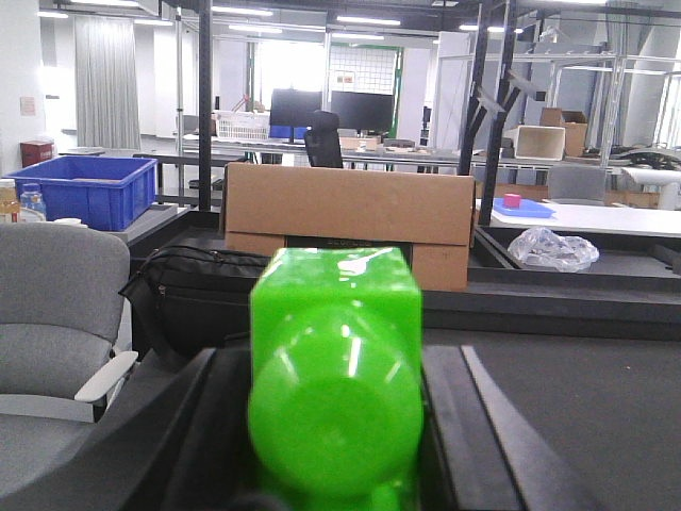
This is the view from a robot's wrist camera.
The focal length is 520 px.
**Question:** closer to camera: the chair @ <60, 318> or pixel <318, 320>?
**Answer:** pixel <318, 320>

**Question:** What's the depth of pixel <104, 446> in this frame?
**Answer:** around 7.5 cm

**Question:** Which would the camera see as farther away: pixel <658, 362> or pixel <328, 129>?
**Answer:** pixel <328, 129>

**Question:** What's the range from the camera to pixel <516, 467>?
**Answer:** around 7.1 cm

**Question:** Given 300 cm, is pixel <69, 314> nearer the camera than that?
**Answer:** yes

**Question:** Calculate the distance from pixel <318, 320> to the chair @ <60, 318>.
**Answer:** around 123.2 cm

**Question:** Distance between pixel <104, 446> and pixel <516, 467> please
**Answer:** around 5.7 cm

